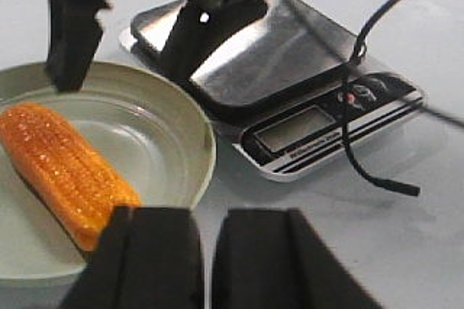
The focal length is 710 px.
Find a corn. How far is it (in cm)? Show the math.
Pixel: (79, 184)
Edge pixels: (36, 191), (88, 142)
Span in pixels = sqrt((88 - 36)^2 + (191 - 142)^2) = 71 px
Actual span: about 4.0 cm
Distance = focal length * actual span / span in pixels = 710 * 4.0 / 71 = 40.0 cm
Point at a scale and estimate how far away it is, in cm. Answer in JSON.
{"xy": [268, 87], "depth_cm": 47.3}
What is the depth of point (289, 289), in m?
0.093
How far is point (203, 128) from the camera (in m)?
0.450
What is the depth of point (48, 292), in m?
0.382
